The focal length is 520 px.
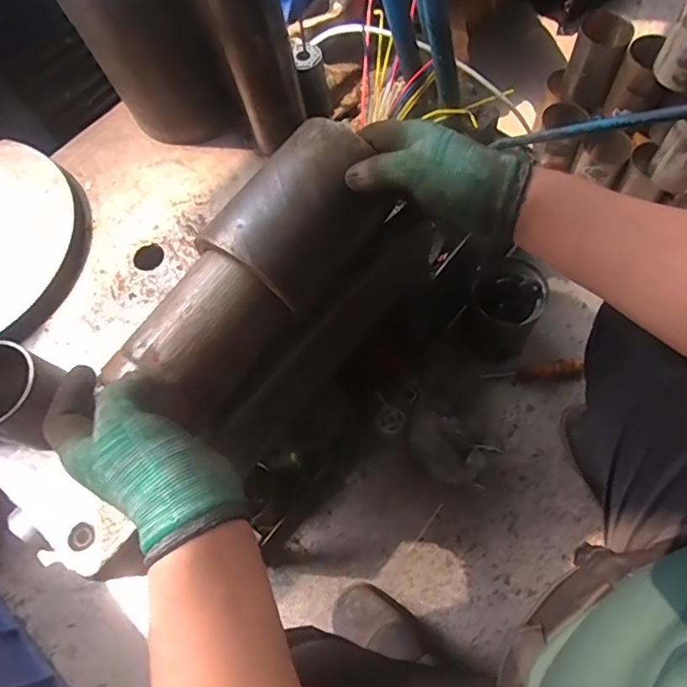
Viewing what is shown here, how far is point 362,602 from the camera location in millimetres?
761

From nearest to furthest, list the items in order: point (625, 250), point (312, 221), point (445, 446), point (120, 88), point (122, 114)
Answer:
point (625, 250) → point (312, 221) → point (120, 88) → point (122, 114) → point (445, 446)

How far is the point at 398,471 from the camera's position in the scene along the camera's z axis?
87.3 centimetres

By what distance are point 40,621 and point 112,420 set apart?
0.723 meters

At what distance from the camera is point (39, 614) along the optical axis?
2.820ft

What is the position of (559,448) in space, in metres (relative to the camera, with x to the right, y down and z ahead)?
(0.361, 0.175, 0.838)

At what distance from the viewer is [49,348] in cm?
52.1

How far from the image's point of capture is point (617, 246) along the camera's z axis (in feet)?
1.184

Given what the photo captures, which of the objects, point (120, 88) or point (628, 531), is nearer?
point (628, 531)

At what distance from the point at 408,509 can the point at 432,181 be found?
614 millimetres

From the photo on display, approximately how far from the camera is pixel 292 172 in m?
0.424

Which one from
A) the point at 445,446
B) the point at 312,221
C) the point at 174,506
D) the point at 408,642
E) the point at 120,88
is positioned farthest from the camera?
the point at 445,446

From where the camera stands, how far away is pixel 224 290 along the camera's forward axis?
408 mm

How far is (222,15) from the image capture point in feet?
1.418

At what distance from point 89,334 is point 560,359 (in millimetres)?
724

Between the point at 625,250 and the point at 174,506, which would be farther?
the point at 625,250

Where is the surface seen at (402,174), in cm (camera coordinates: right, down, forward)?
(4.5, -12.7, 38.5)

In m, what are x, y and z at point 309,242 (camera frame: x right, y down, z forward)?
(-0.026, -0.083, 0.427)

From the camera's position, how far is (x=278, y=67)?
49.0cm

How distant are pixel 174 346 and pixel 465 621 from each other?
642 mm

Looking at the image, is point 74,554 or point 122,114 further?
point 122,114

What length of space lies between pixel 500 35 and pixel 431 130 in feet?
3.406

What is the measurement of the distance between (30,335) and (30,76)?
36.4 centimetres
